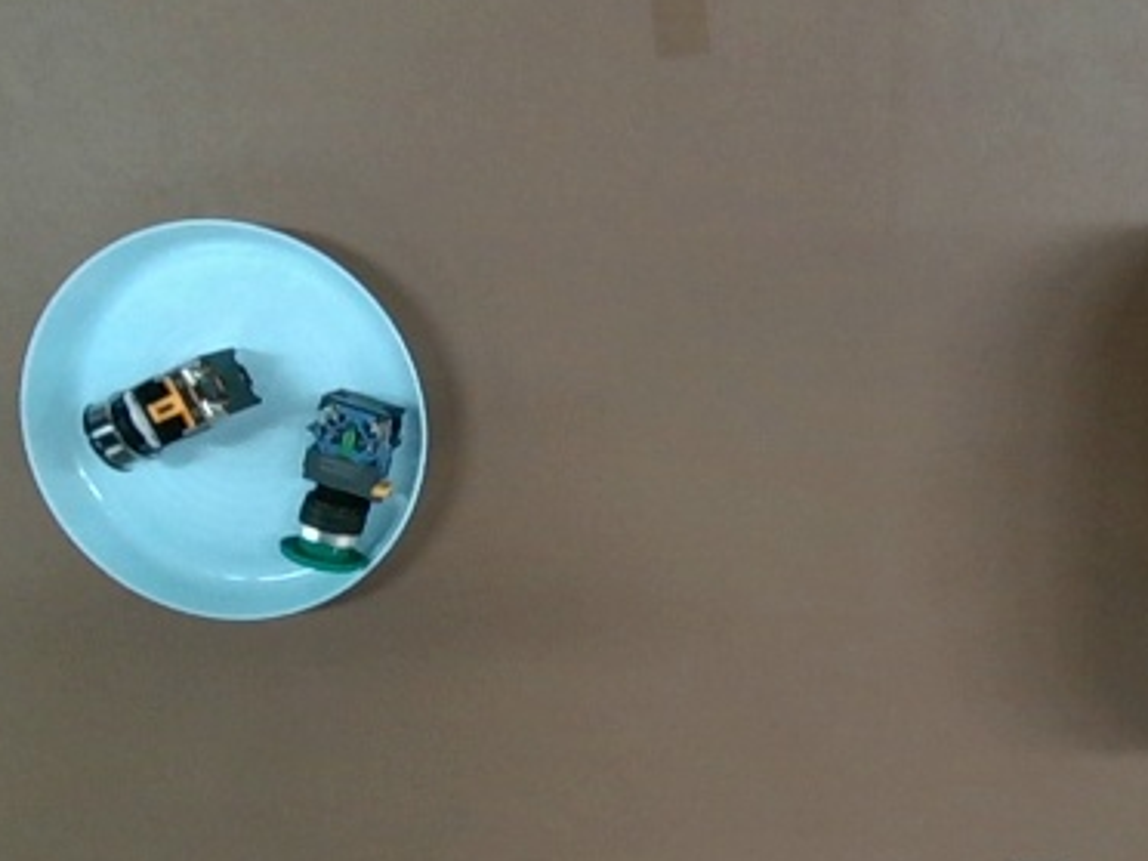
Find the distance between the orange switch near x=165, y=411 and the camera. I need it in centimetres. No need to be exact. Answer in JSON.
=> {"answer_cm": 52}
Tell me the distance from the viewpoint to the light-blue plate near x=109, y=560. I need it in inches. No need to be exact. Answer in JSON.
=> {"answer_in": 22}
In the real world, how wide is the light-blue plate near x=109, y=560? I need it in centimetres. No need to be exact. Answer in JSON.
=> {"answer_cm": 18}
